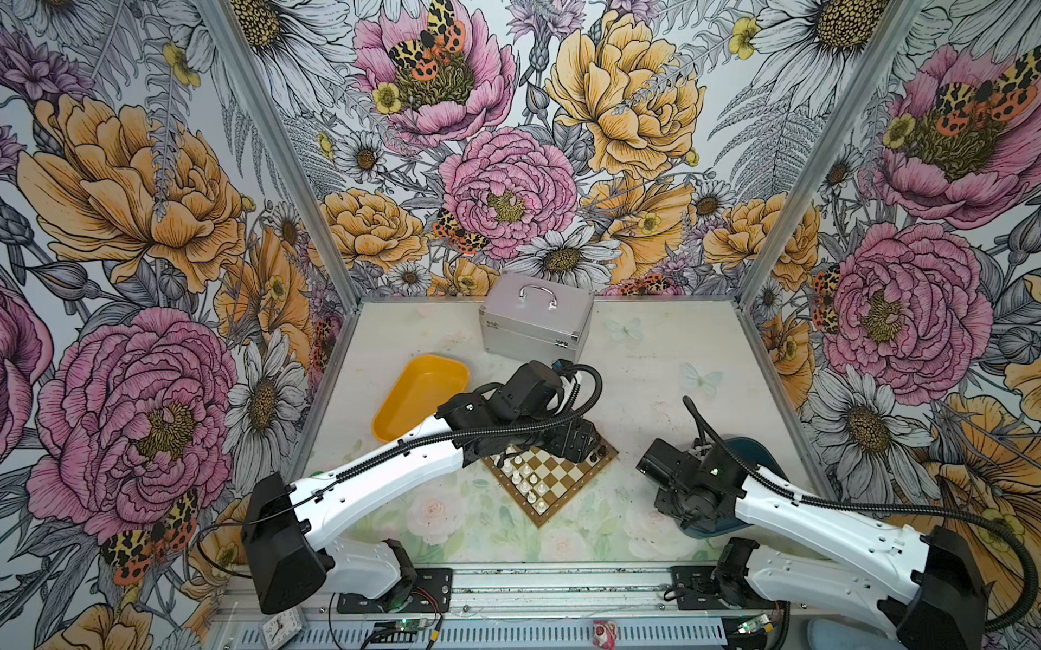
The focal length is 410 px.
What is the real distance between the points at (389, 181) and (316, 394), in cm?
58.1
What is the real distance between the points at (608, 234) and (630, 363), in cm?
35.5
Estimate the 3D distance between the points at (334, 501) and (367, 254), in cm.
88.2
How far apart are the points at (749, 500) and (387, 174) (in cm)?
98.1
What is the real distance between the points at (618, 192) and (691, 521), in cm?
75.3
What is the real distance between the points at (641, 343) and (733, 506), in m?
0.65
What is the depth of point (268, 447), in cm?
88.2
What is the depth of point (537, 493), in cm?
85.1
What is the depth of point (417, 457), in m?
0.47
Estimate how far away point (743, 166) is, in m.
0.98
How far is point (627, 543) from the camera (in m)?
0.81
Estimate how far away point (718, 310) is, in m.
1.26
